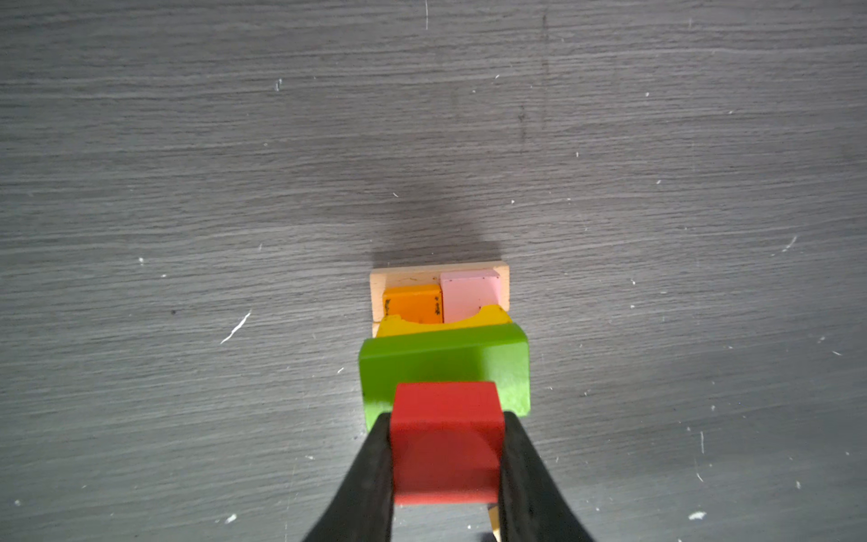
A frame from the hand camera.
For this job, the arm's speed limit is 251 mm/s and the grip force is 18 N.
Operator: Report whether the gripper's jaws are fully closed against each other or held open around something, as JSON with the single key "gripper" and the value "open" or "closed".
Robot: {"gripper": "open"}
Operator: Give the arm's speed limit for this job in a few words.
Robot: 251 mm/s
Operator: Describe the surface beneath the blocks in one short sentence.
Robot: It is a dark grey surface with a wood-grain pattern and scattered pale marks.
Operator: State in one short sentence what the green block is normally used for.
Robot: It is normally used as a toy for stacking and building.
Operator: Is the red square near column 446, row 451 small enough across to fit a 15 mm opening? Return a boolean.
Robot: false
